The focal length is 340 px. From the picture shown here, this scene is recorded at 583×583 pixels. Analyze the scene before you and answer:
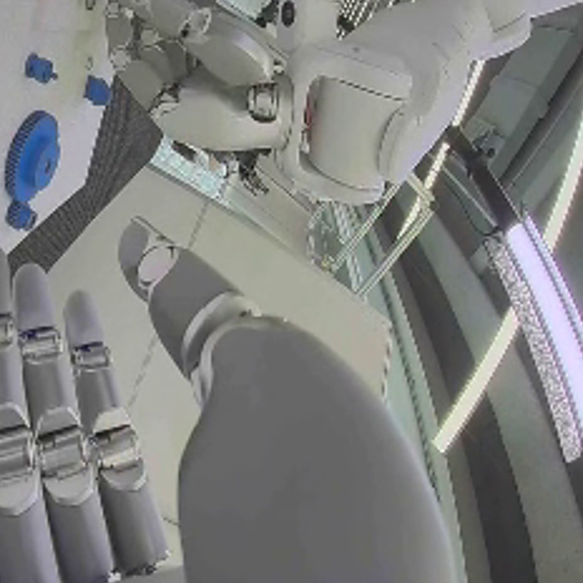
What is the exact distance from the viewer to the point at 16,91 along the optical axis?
0.556 feet

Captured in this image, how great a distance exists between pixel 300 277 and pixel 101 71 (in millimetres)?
1327

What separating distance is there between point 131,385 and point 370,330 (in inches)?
44.41

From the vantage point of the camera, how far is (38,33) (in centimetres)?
16.7

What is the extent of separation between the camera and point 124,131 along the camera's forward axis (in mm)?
469

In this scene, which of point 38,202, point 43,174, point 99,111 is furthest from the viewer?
point 99,111

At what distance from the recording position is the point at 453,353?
256.5 cm

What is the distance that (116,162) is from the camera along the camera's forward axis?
0.504m

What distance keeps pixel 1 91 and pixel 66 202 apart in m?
0.230

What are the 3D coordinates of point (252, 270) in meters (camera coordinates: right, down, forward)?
(-0.168, -0.075, 1.507)

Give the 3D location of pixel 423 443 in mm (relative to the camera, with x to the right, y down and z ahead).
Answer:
(930, 765, 2196)

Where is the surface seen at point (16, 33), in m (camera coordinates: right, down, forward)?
(-0.151, -0.139, 0.144)

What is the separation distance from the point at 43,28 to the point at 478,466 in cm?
276.5

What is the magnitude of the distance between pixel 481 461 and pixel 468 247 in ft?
4.290

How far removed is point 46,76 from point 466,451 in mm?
2792

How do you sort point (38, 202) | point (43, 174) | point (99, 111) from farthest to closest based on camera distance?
point (99, 111)
point (38, 202)
point (43, 174)

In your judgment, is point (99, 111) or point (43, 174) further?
point (99, 111)

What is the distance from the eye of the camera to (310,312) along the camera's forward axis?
157.7 cm

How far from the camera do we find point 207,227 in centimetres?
146.2

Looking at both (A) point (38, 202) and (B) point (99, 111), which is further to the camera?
(B) point (99, 111)

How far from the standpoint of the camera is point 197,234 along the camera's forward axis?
1.438 m

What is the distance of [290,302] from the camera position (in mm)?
1548
